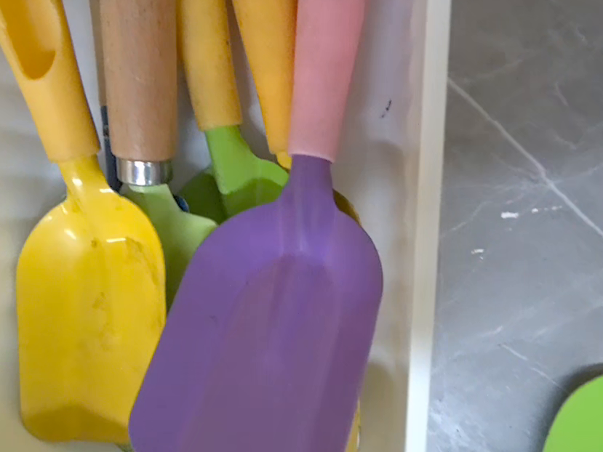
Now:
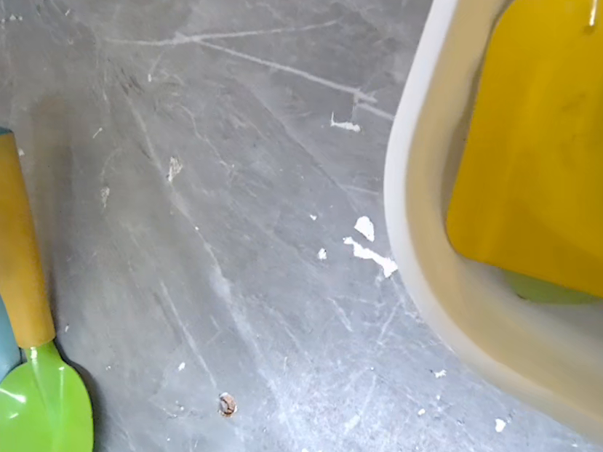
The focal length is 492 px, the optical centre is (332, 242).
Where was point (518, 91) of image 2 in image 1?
[50, 307]
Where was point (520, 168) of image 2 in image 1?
[74, 360]
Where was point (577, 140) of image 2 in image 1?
[103, 330]
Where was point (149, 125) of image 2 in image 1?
out of view
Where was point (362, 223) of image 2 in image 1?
hidden
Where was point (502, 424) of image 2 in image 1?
out of view
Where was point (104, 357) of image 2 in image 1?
out of view
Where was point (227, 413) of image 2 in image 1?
out of view
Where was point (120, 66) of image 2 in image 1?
out of view
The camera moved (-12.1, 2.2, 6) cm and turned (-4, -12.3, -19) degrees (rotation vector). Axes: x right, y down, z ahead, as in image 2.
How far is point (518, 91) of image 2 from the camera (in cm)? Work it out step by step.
Match in image 1: (50, 307)
Lens distortion: small, but non-square pixels can throw off triangulation
Depth ~ 14.7 cm
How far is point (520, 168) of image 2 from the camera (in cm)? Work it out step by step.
Match in image 1: (74, 360)
Lens distortion: small, but non-square pixels can throw off triangulation
Depth ~ 15.0 cm
